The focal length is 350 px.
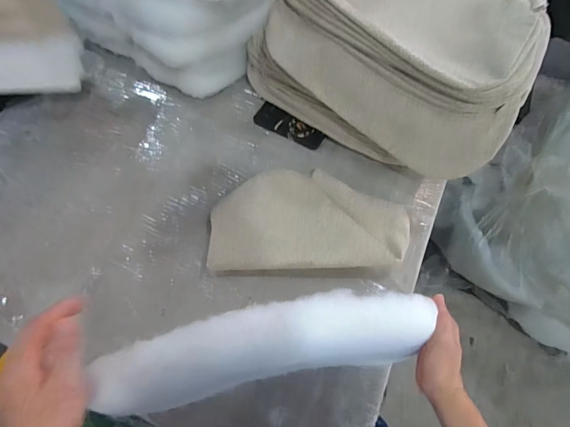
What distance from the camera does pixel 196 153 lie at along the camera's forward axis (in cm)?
77.7

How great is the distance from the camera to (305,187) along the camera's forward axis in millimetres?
703

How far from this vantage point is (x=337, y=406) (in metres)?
0.559

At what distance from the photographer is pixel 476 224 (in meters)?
1.201

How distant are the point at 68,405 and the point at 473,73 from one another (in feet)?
2.155

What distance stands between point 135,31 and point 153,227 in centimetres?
38.4

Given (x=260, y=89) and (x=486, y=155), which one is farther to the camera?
(x=260, y=89)

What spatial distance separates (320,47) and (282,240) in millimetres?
351

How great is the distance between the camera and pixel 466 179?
131.2 centimetres

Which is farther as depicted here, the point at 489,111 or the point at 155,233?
the point at 155,233

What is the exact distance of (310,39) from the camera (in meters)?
0.615

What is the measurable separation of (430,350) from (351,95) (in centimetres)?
43.7

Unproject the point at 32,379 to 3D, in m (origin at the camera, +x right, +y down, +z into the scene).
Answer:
(-0.231, 0.153, 0.332)

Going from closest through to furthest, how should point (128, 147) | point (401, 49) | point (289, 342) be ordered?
point (289, 342) → point (401, 49) → point (128, 147)

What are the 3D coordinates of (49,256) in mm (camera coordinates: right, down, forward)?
(-460, 86, 715)

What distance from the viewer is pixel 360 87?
0.615 meters

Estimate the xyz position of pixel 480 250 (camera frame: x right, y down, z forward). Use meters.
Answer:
(0.663, 0.127, 1.145)

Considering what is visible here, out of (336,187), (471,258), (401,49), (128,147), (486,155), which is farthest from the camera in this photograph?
(471,258)

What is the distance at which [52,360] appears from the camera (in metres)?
0.343

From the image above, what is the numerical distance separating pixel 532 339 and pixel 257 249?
1.139m

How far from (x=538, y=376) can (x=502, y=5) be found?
47.82 inches

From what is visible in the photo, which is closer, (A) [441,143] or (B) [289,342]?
(B) [289,342]

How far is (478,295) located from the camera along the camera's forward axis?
1.302 meters
